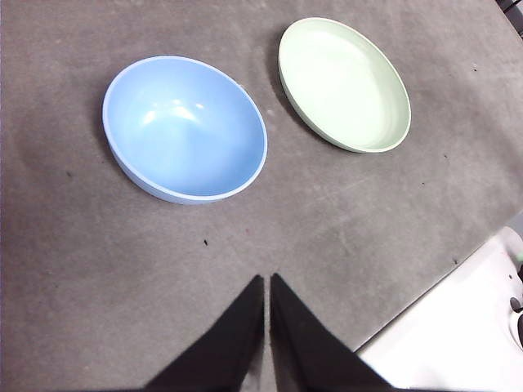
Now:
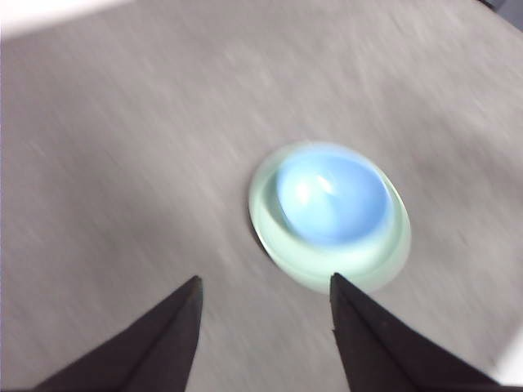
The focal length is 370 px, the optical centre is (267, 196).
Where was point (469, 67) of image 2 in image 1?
[473, 35]
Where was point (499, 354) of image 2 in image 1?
[460, 250]
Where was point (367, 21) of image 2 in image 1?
out of view
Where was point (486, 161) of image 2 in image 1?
[474, 108]
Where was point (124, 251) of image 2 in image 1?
[142, 38]
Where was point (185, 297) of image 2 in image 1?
on the gripper
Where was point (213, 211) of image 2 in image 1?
[237, 43]
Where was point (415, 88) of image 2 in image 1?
[429, 30]
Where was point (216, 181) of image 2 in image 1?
[245, 20]
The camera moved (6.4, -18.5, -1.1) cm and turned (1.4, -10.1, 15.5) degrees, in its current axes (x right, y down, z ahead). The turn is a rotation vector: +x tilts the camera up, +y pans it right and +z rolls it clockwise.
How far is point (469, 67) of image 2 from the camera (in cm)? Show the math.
In image 1: (473, 35)
Lens distortion: small
With the camera's turn undone = (473, 35) rotated by (-1.4, 10.1, -15.5) degrees = (507, -35)
Disparity in y = -35 - 67 = -102 px
Pixels from centre = -35 - 196 = -231 px
Depth = (focal length * move down - pixels from centre * move ahead) / disparity = (370 * (-18.5) - (-231) * (-1.1)) / (-102) = (-6845 - 254.1) / (-102) = -7099.1 / (-102) = 69.6 cm
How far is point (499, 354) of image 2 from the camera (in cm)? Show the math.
In image 1: (460, 250)
Lens distortion: small
With the camera's turn undone = (460, 250) rotated by (-1.4, 10.1, -15.5) degrees = (562, 197)
Disparity in y = 197 - 354 = -157 px
Pixels from centre = 197 - 196 = 1 px
Depth = (focal length * move down - pixels from centre * move ahead) / disparity = (370 * (-18.5) - 1 * (-1.1)) / (-157) = (-6845 - (-1.1)) / (-157) = -6843.9 / (-157) = 43.6 cm
